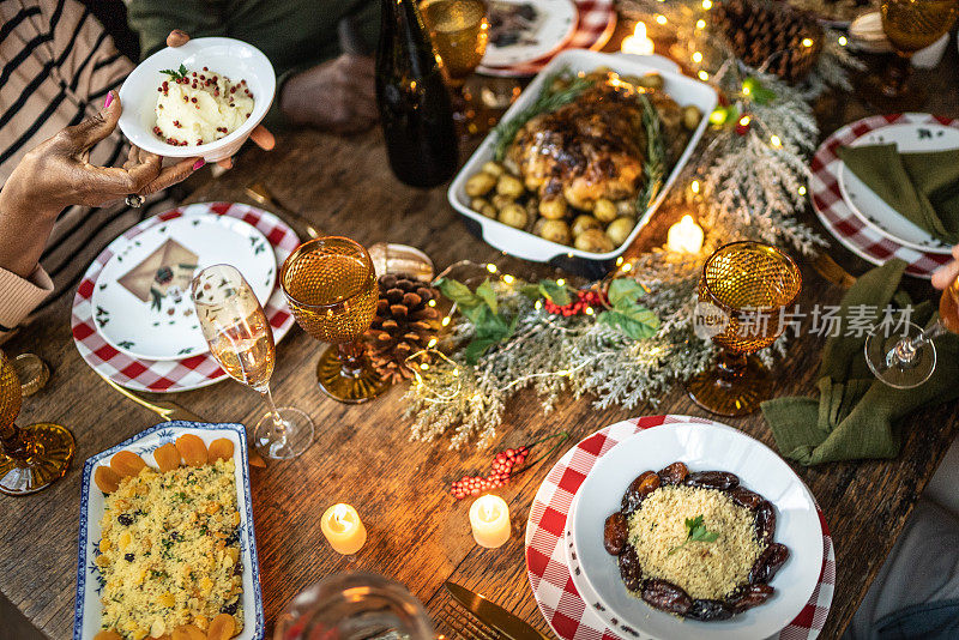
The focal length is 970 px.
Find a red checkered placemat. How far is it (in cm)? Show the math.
Pixel: (186, 366)
Opposite edges: (95, 368), (287, 227)
Apparent size = √((287 − 95)² + (368 − 227)²) = 238 px
Actual size ≈ 26.7 cm
Distance from the camera = focal length × actual size ÷ apparent size = 970 × 26.7 ÷ 238 = 108.8 cm
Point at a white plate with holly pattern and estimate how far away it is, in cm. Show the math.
Pixel: (164, 283)
Opposite edges: (100, 331), (258, 230)
Apparent size = √((258 − 100)² + (331 − 230)²) = 188 px
Actual size ≈ 22.2 cm
Distance from the camera = focal length × actual size ÷ apparent size = 970 × 22.2 ÷ 188 = 114.5 cm
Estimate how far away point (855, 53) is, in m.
1.34
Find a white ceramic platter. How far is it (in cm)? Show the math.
Pixel: (529, 95)
Opposite edges: (481, 231), (680, 73)
Apparent size = √((680 − 481)² + (231 − 73)²) = 254 px
Actual size ≈ 32.5 cm
Distance from the camera = focal length × actual size ÷ apparent size = 970 × 32.5 ÷ 254 = 124.1 cm
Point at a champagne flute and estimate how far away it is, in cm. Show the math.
Pixel: (248, 354)
Opposite edges: (207, 267), (294, 457)
Apparent size = √((294 − 207)² + (457 − 267)²) = 209 px
Actual size ≈ 20.9 cm
Distance from the camera = focal length × actual size ÷ apparent size = 970 × 20.9 ÷ 209 = 97.0 cm
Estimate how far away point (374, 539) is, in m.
0.96
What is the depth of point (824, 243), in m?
1.11
